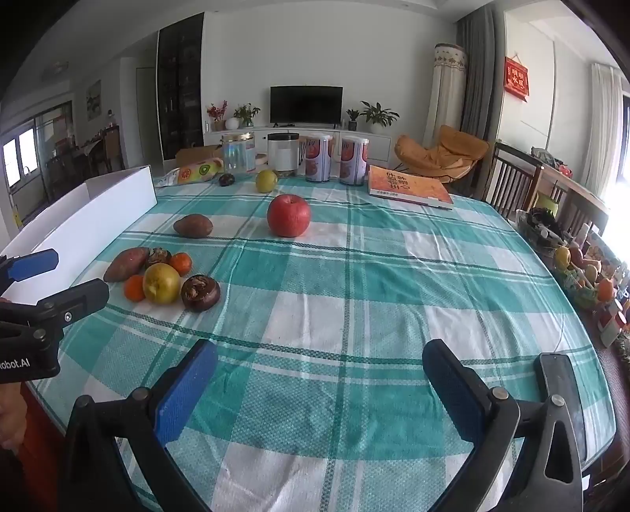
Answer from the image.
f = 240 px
Is the spot at x=183, y=95 located more distant from the camera compared to the spot at x=484, y=323? -> yes
Give me the depth of the spot at x=168, y=299. (in cm) Write numbers in words. -> twenty-three centimetres
Give me the difference in range between the spot at x=421, y=89 and the spot at x=152, y=192, the first being farther. (in cm) Write numbers in words. -> one hundred sixty-two centimetres
